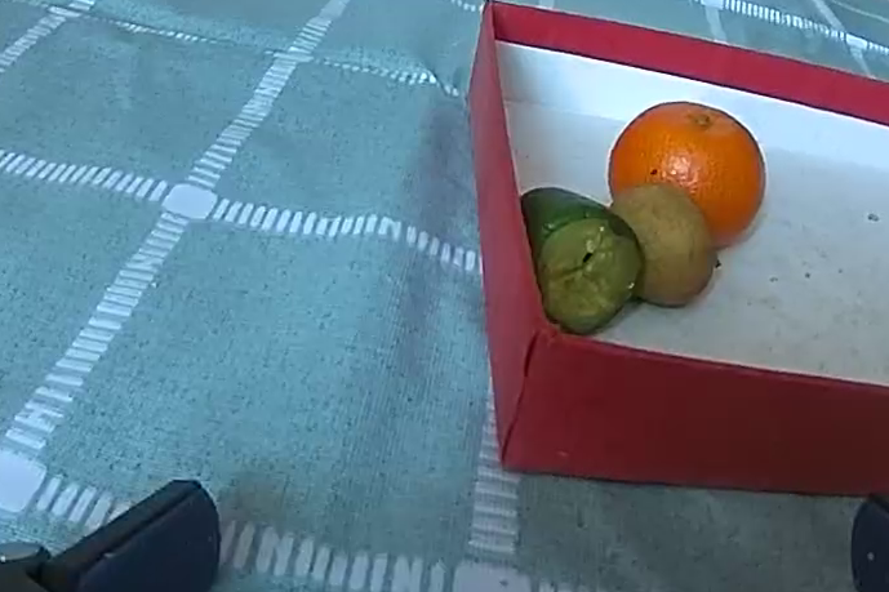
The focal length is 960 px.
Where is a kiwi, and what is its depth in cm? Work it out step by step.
Pixel: (667, 243)
Edges: (651, 182), (686, 304)
Size in pixels = √((686 - 651)² + (304 - 182)²) = 127 px
Physical size ≈ 3.1 cm
Depth = focal length · physical size / size in pixels = 960 · 3.1 / 127 = 23.4 cm
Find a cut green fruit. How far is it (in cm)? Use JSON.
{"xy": [583, 262], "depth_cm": 21.1}
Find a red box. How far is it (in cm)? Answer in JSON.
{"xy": [822, 430], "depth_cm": 18.2}
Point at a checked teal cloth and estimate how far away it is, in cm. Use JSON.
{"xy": [48, 172], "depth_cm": 23.3}
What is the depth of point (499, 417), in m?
0.19
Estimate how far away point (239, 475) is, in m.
0.17
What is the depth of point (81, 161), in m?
0.24
